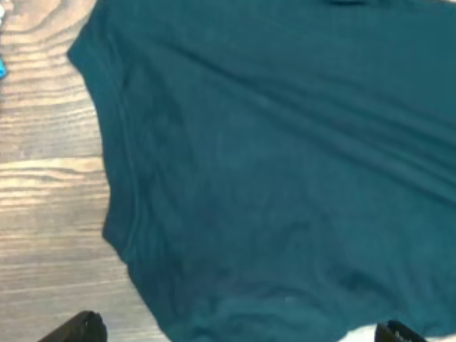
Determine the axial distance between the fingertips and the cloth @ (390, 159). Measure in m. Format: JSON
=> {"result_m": 0.275}
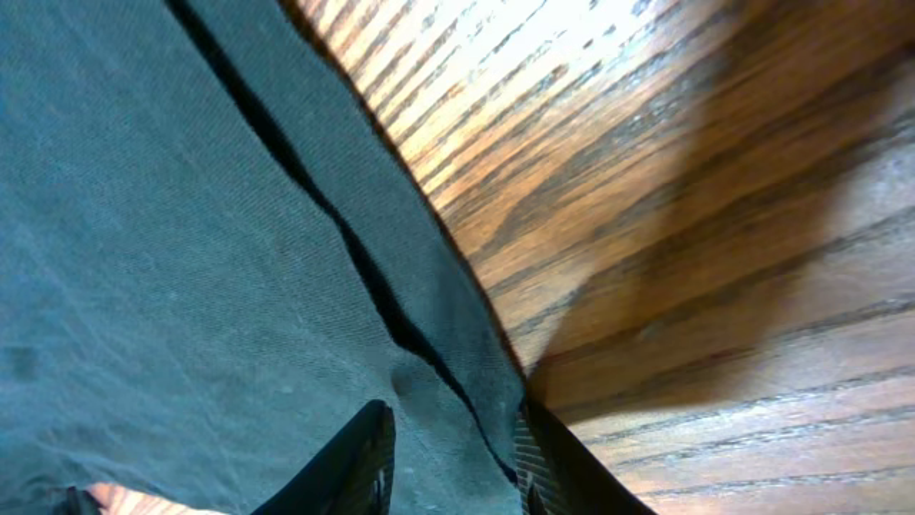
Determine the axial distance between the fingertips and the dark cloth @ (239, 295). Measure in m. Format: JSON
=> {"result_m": 0.025}
